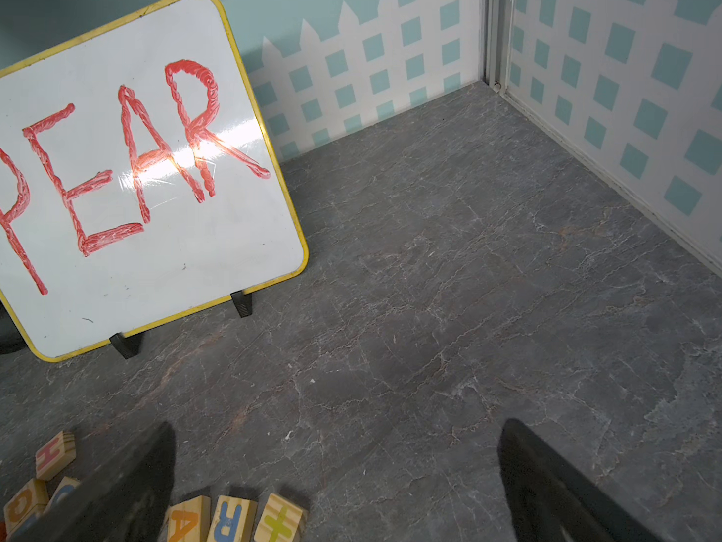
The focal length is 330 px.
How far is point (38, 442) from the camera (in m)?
0.370
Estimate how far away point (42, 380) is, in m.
0.425
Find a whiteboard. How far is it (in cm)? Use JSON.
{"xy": [162, 243], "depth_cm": 37.0}
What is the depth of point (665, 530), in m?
0.200
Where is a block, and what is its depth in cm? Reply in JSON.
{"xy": [234, 515], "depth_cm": 25.9}
